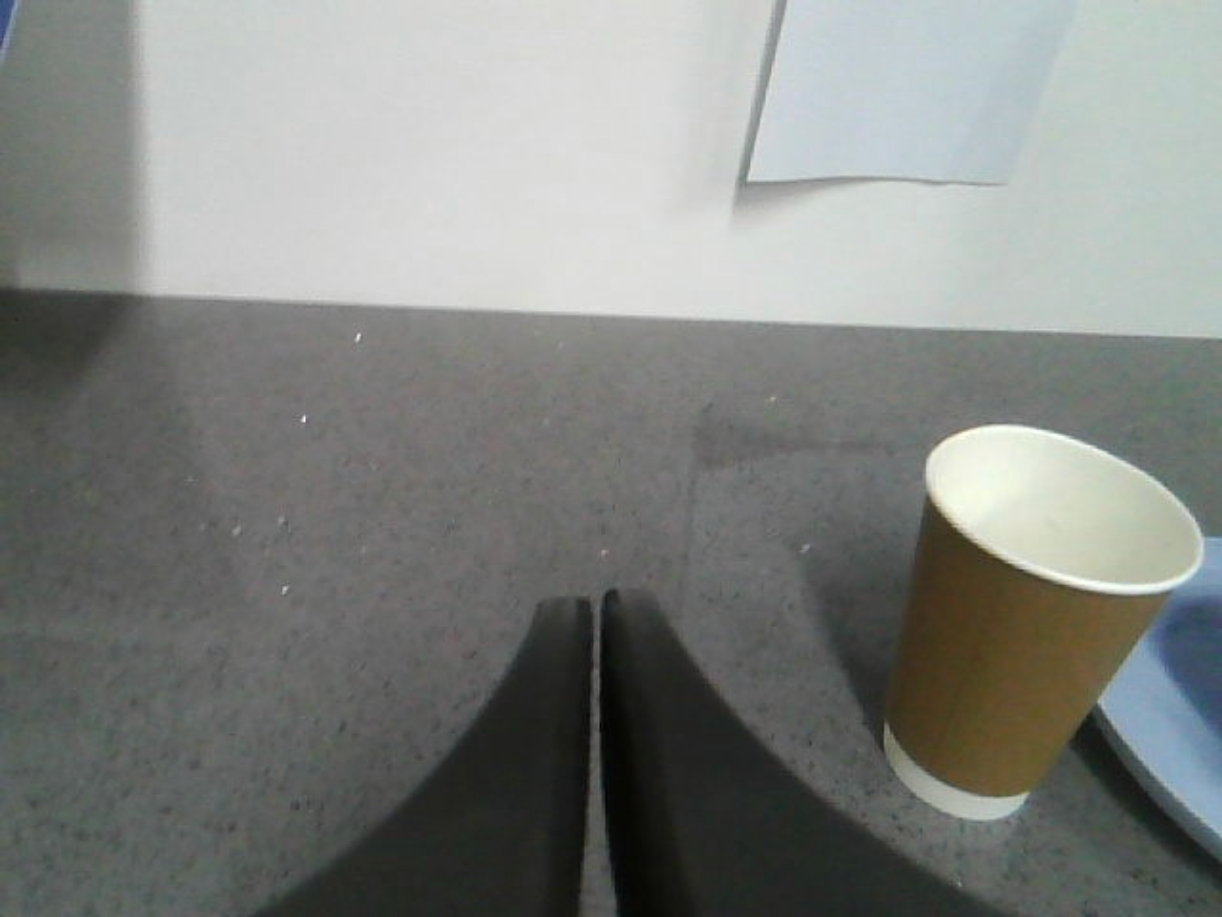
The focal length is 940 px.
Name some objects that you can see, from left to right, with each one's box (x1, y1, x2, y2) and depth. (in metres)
1. white paper sheet: [747, 0, 1075, 183], 0.644 m
2. brown paper cup: [884, 426, 1203, 820], 0.371 m
3. blue plate: [1096, 539, 1222, 860], 0.399 m

